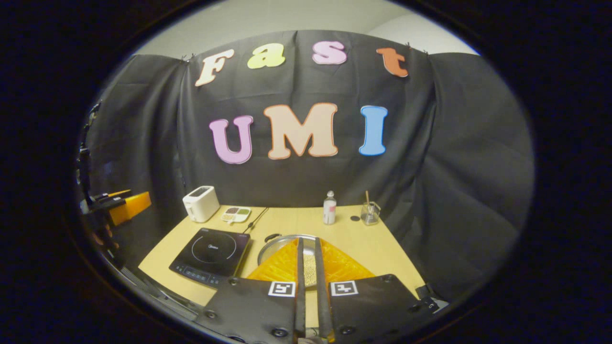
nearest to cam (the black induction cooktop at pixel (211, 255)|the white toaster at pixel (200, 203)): black induction cooktop
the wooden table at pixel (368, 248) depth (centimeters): 52.2
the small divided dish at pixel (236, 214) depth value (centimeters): 78.3
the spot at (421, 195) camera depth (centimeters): 78.6
